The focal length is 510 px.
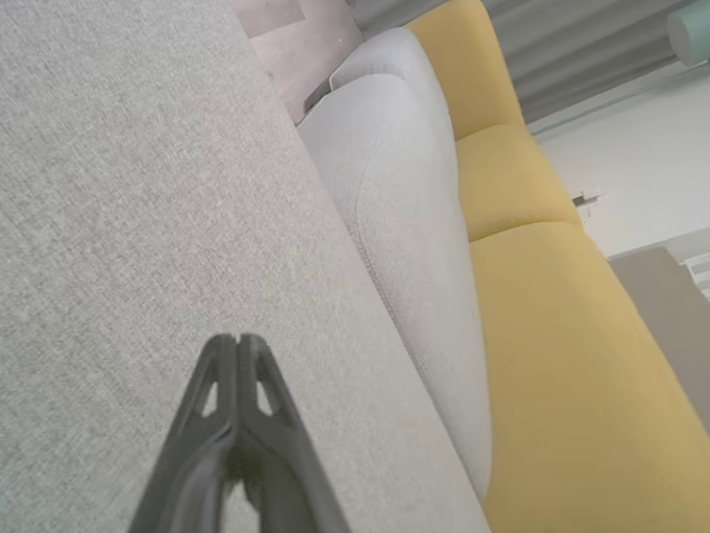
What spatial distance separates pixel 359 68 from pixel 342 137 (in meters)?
0.92

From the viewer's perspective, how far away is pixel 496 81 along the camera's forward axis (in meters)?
2.76

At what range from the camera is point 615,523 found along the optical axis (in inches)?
31.84

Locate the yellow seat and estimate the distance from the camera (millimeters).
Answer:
(589, 412), 1004 millimeters

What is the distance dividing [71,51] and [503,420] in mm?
1025

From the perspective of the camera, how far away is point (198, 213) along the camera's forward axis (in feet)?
0.69

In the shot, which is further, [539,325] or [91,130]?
[539,325]

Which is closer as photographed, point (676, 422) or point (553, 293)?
point (676, 422)

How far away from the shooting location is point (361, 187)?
0.72m

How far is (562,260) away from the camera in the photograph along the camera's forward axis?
1494 mm

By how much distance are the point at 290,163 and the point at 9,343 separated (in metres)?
0.25

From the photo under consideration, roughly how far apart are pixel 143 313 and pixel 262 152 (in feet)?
0.53

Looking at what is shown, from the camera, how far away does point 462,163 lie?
8.135 ft

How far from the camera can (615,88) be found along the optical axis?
357.8 cm

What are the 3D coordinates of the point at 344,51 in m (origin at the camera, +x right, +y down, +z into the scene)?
(-0.065, -1.101, 2.754)

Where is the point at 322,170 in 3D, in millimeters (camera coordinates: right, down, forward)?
(-49, -139, 763)

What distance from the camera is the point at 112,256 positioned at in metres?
0.16

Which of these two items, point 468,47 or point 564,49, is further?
point 564,49
